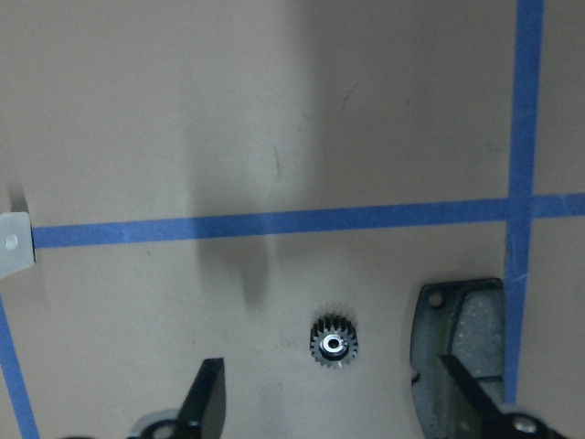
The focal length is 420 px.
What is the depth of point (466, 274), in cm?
19.0
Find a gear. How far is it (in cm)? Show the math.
Location: (334, 338)
Edge pixels: (334, 315), (334, 368)
Size in pixels = 368 - 315 = 53 px
Physical size: about 2.6 cm
Depth = focal length * physical size / size in pixels = 420 * 2.6 / 53 = 20.6 cm
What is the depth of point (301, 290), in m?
0.196
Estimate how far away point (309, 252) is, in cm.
19.1
